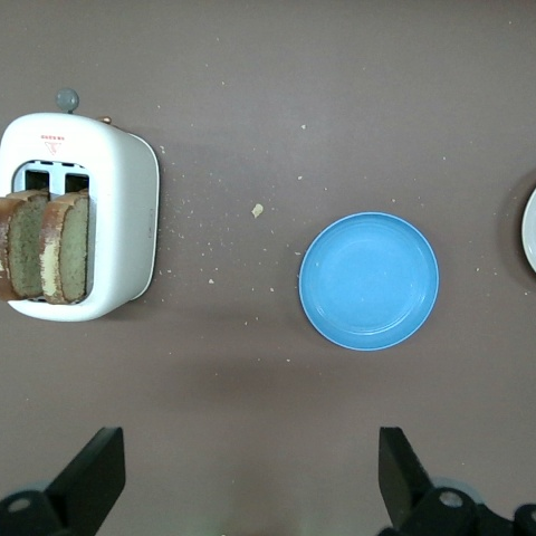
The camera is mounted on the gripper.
> What move do the gripper fingers need, in their own frame, to reach the bread slice seen at column 15, row 214? Round it.
Left by 9 inches, up by 4 inches, forward by 9 inches.
